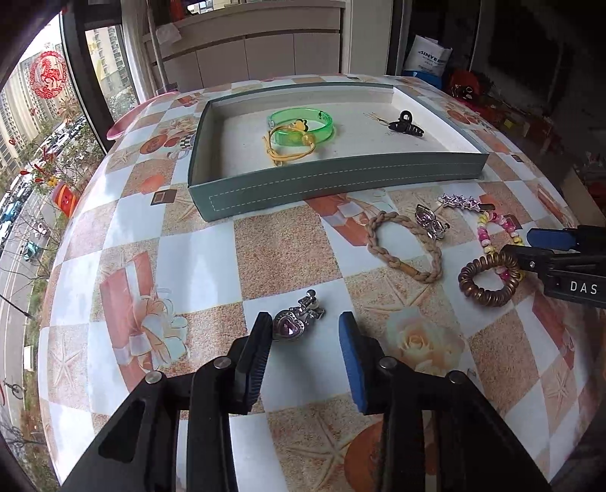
Prompt: Distance of the purple heart clip @ (291, 324) from the lens (centimeters)?
Response: 12.6

Prompt: Estimate depth: the surface at (199, 272). Measure in centimeters.
Response: 14.6

Prompt: From the camera, how far is the grey-green tray @ (333, 177) (centimeters)?
Response: 16.6

Prompt: For this image, determine the depth of the surface at (336, 400). Measure in centimeters.
Response: 10.6

Prompt: From the surface at (199, 272), how far is the purple heart clip @ (291, 324) (centimeters)?
Response: 7.3

Prompt: Who is nearer to the camera, the surface at (477, 251) or the surface at (274, 416)?
Response: surface at (274, 416)

Prompt: Could you work out the distance between the grey-green tray @ (333, 177) and the surface at (274, 416) (centimeters)?
Response: 16.1

Prompt: Can you tell how far the surface at (505, 271) is from the camera (centimeters)?
Response: 13.5

